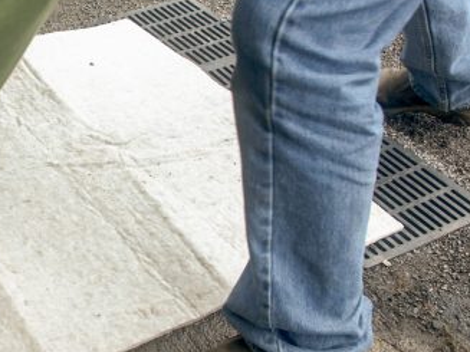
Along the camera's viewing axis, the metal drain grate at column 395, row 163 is 238.9 cm out.
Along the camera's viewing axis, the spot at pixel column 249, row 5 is 160.9 cm out.
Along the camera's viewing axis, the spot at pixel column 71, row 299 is 199.5 cm out.
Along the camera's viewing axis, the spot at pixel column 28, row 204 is 215.6 cm out.
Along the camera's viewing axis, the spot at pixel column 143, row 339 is 194.4 cm out.
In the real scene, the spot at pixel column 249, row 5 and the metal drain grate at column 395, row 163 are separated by 88.3 cm, point to point.
